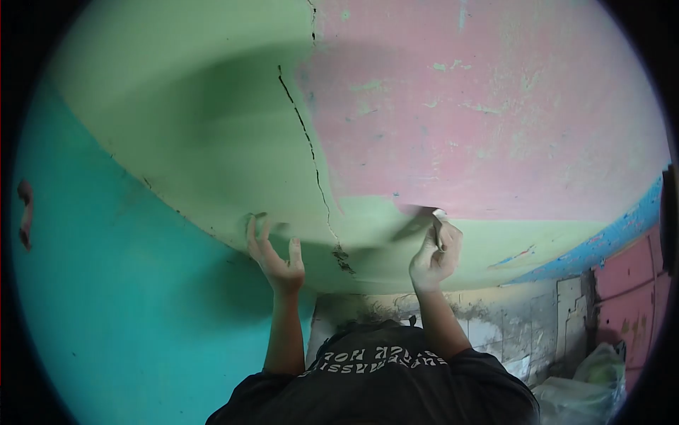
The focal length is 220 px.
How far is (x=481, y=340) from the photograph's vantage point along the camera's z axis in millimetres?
1139

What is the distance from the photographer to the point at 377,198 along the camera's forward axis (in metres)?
0.345

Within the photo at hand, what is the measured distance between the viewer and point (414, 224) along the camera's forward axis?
0.414m

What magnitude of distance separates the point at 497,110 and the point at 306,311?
1.410 m

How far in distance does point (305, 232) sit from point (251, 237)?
13.0 cm

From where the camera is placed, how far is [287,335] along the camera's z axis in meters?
0.403

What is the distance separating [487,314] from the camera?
1213 millimetres

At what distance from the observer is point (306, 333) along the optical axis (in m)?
1.357

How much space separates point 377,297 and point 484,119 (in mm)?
1428

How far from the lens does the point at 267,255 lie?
379 millimetres

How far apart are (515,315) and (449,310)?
145.1 centimetres

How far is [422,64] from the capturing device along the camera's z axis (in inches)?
5.52

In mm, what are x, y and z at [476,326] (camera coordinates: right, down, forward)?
(937, 754, 1207)

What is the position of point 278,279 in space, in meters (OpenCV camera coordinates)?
(-0.126, 0.113, 0.396)

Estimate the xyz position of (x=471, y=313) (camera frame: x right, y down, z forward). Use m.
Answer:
(0.904, 0.664, 1.261)

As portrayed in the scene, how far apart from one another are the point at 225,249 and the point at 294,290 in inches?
12.61

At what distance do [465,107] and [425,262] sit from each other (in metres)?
0.244

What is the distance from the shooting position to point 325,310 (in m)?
1.466
